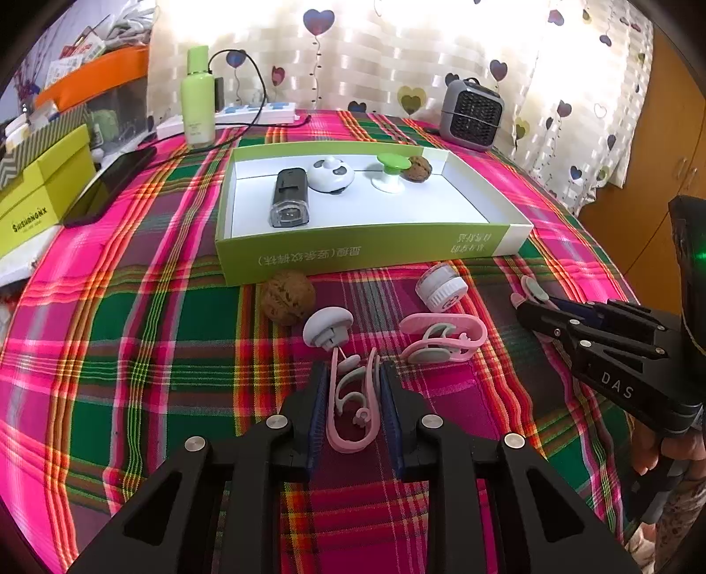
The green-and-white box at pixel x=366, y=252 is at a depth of 6.4 inches.
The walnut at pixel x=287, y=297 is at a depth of 5.0 inches.
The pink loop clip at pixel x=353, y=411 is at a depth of 4.7 inches.
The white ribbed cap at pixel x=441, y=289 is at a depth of 5.7 inches.
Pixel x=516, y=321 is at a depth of 6.6 inches.
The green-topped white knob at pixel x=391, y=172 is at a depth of 9.2 inches.
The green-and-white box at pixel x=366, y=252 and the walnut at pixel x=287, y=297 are 2.3 inches apart.
